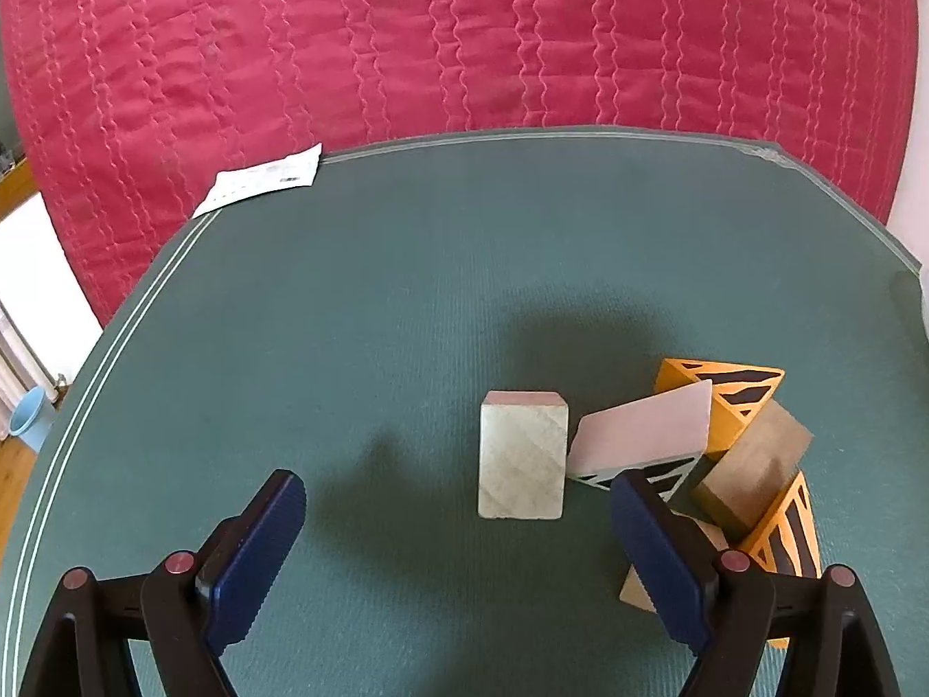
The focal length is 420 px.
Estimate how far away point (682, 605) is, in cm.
6.4
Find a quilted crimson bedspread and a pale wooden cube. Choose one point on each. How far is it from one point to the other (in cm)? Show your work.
Quilted crimson bedspread: at (531, 29), depth ≈ 39.6 cm
Pale wooden cube: at (524, 426), depth ≈ 13.9 cm
Difference across the image ≈ 42.4 cm
Depth difference = 39.6 - 13.9 = 25.7 cm
Total distance = √(difference across the image² + depth difference²) = √(42.4² + 25.7²) = 49.6 cm
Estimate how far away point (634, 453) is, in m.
0.131
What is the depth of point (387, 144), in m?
0.449
